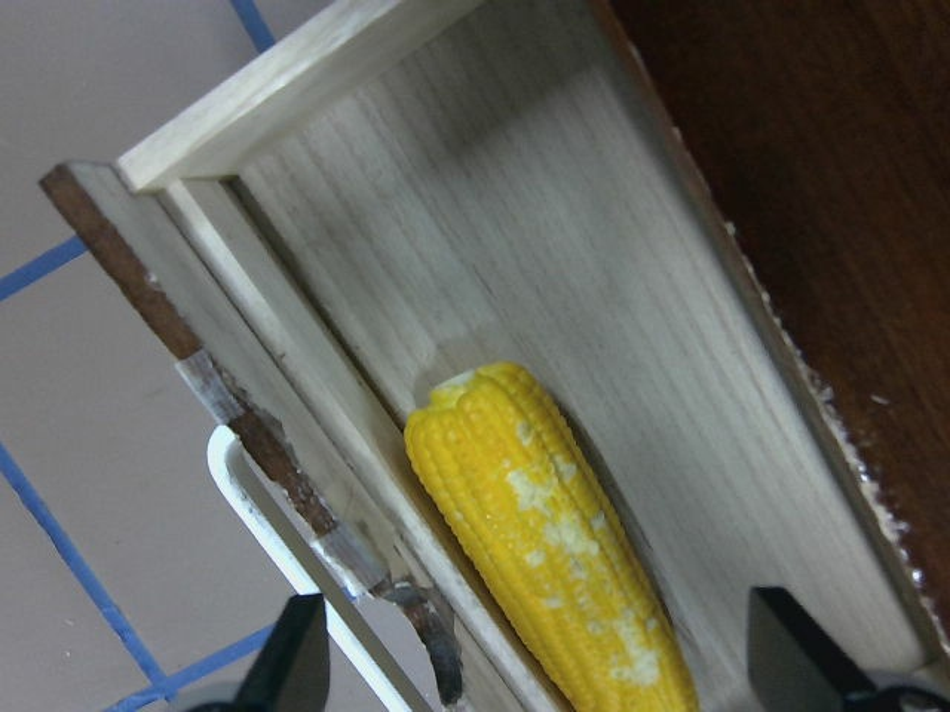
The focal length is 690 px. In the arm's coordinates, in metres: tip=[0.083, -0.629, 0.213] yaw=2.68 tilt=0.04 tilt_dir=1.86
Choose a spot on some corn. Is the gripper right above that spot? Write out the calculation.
Corn: at (499, 463)
Going straight down, the gripper lands at: (516, 524)
Gap right in the picture ≈ -0.005 m
Gap up in the picture ≈ 0.019 m
Picture right, in the arm's axes = (cos(yaw), sin(yaw)) = (cos(2.68), sin(2.68)) = (-0.895, 0.445)
Picture up, in the arm's axes = (-sin(yaw), cos(yaw)) = (-0.445, -0.895)
Move = gap right × picture right + gap up × picture up = -0.005 × (-0.895, 0.445) + 0.019 × (-0.445, -0.895) = (-0.004, -0.019) m
New position = tip + move = (0.083, -0.629) + (-0.004, -0.019) = (0.079, -0.648) m
Length of the move = √((-0.004)² + (-0.019)²) = 0.019 m
Lined up (within 0.02 m)? 0.019 < 0.02, so yes
